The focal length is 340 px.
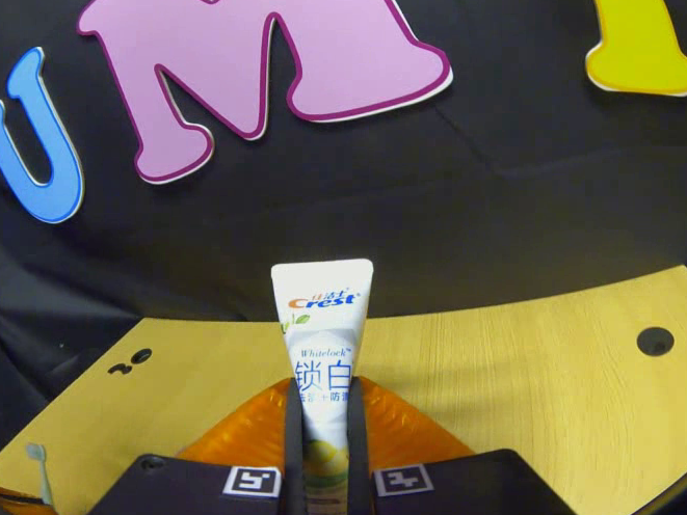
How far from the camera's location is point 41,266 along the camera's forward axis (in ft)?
1.60

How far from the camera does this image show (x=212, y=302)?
1.780 feet

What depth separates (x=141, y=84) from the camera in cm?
26.5

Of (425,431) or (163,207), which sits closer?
(425,431)

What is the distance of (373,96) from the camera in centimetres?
26.4

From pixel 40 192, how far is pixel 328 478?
0.63 m

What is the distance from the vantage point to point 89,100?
0.915 ft

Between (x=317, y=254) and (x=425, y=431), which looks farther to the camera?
(x=317, y=254)

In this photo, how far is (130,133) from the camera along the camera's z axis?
30.9 cm

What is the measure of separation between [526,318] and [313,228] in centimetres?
30.5

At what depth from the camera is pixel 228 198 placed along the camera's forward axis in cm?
36.4

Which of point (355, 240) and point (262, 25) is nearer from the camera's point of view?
point (262, 25)

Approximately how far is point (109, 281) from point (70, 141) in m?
0.36

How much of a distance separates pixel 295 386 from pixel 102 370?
0.69m

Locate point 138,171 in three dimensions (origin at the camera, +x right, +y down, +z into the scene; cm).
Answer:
(-24.9, -11.4, 33.8)

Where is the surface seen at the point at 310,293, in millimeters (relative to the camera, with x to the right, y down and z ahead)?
(-15, 19, 151)

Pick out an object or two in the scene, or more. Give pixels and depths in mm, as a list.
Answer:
- bench (537, 409): 264 mm
- toothpaste tube (321, 346): 136 mm

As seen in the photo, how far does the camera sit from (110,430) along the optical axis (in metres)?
0.38
